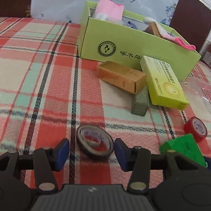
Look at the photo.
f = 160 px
Between the surface at (161, 175) and the surface at (19, 62), how much farther out is the latter?
A: 0.068 m
B: 0.021 m
C: 0.037 m
D: 0.011 m
A
Which of these is closer to the viewer: the surface at (80, 75) or the surface at (18, 75)?
A: the surface at (18, 75)
B: the surface at (80, 75)
A
How distant is the surface at (132, 141) from the plaid cover at (0, 71)?
A: 0.400 m
B: 0.236 m
B
